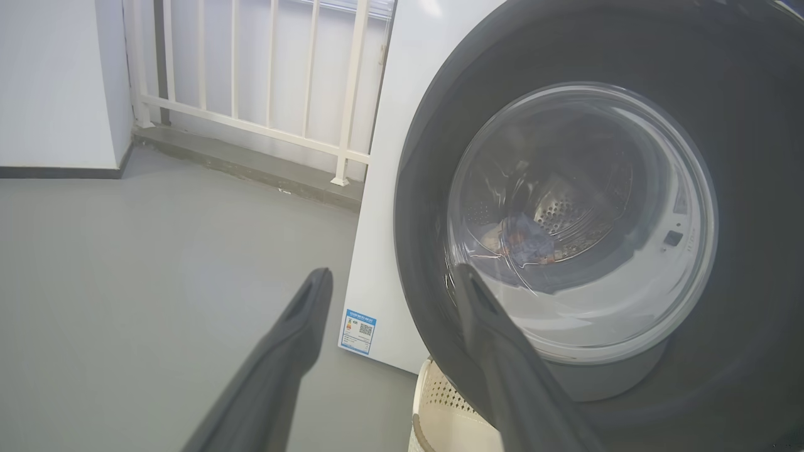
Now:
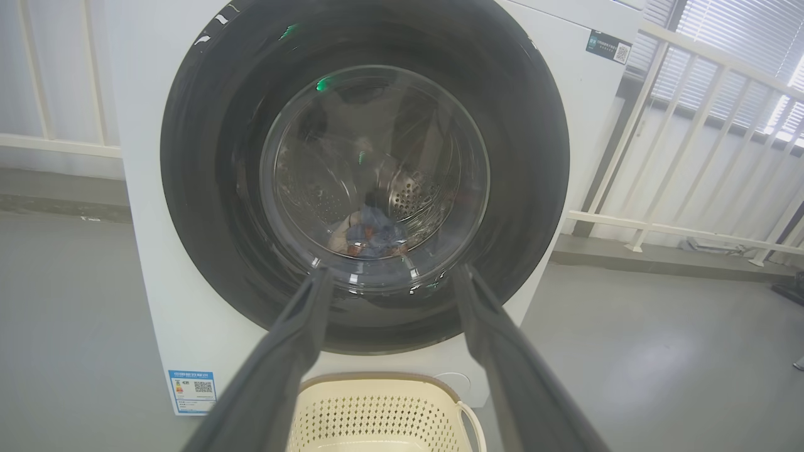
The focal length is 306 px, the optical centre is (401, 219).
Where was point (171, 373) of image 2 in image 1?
[348, 311]
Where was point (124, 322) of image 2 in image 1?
[303, 270]
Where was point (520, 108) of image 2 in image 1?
[707, 147]
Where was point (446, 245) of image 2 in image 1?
[599, 262]
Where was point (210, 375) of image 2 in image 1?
[373, 322]
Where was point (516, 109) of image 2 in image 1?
[702, 147]
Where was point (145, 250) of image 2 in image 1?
[362, 216]
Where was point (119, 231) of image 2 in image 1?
[301, 204]
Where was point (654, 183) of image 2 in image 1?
out of view
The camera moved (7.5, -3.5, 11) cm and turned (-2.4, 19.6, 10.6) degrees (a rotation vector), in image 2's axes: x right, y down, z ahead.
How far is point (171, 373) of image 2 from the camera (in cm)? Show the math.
Match in image 1: (348, 311)
Lens distortion: too large to triangulate
Depth by eye ≈ 46.1 cm
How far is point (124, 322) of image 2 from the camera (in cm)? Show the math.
Match in image 1: (303, 270)
Lens distortion: too large to triangulate
Depth by eye ≈ 66.8 cm
